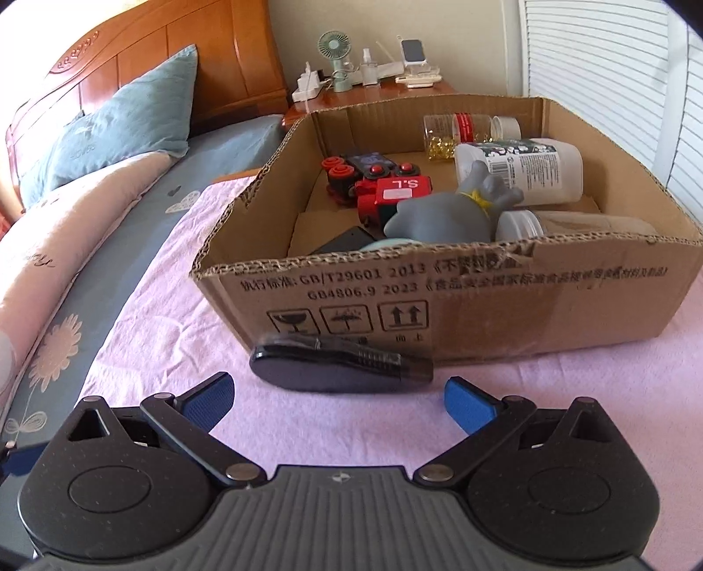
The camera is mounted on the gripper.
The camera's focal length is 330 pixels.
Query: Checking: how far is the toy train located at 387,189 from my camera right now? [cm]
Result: 20.0 cm
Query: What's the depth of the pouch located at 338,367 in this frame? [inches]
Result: 5.6 in
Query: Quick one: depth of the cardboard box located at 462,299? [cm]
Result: 12.1 cm
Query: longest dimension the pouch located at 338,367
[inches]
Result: 3.3 in
